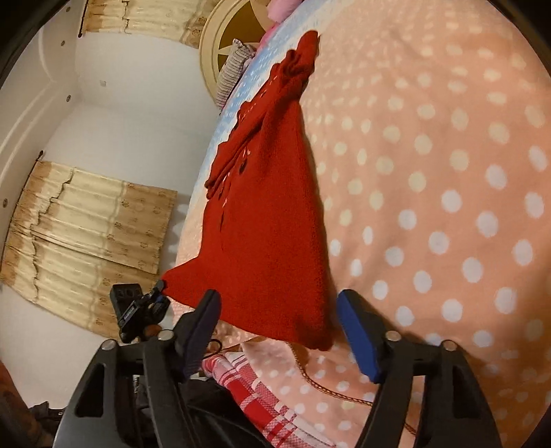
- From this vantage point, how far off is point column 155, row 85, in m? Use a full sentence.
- From where the picture was taken, point column 155, row 85 is about 1.61 meters away.
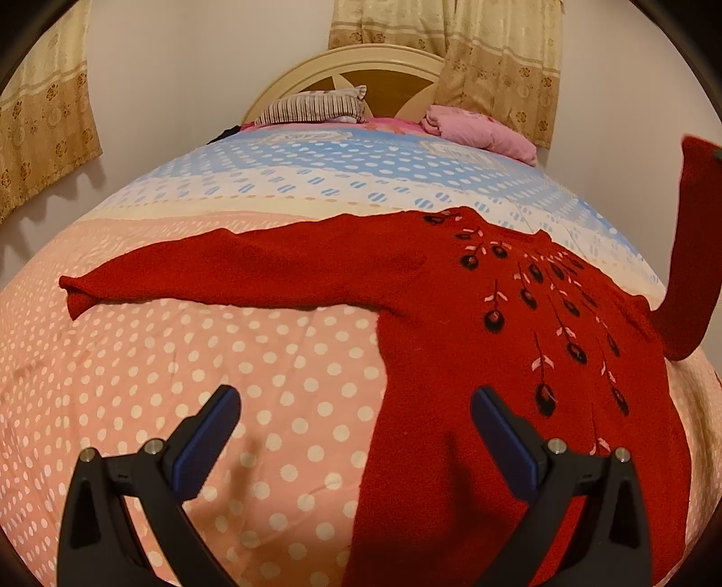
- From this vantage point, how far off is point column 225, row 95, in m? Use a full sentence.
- From where the picture was taken, point column 225, row 95 is about 1.40 meters away.
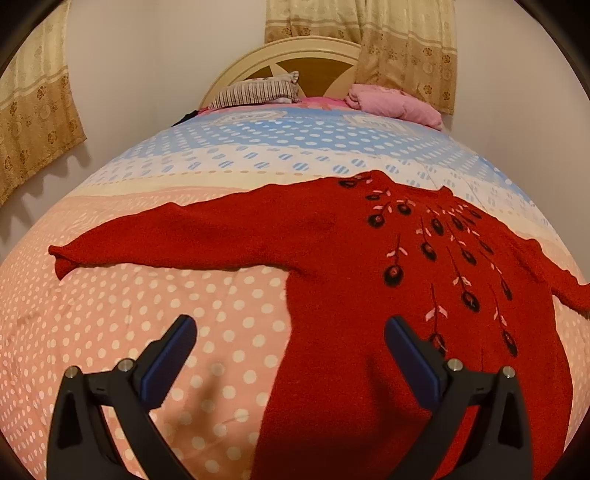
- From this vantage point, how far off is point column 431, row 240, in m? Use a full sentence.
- From where the picture was taken, point column 431, row 240 is about 0.23 meters away.
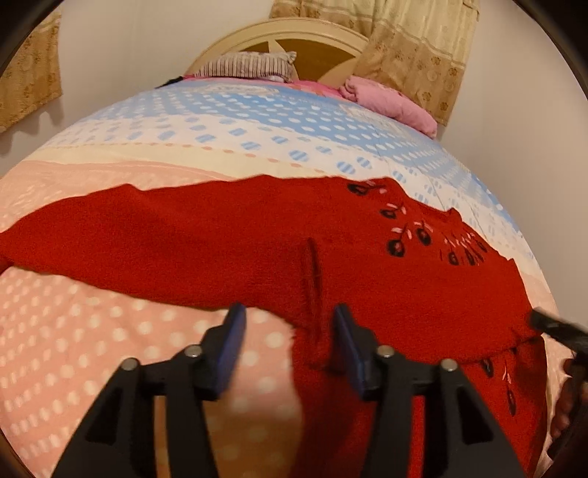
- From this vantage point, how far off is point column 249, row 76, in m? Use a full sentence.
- From where the picture was taken, point column 249, row 76 is about 1.05 meters away.
